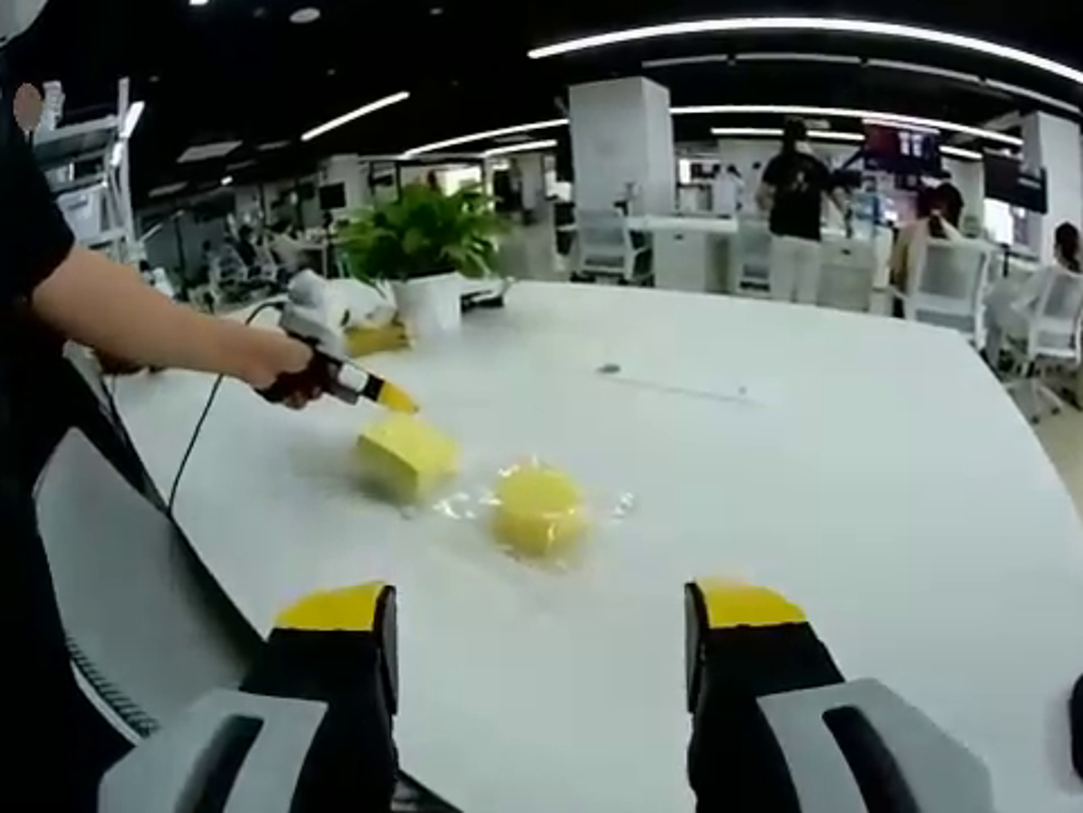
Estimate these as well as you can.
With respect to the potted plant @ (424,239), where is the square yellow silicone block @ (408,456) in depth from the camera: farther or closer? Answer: closer
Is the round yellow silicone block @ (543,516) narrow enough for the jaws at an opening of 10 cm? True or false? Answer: true
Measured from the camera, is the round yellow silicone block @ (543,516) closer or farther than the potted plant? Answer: closer
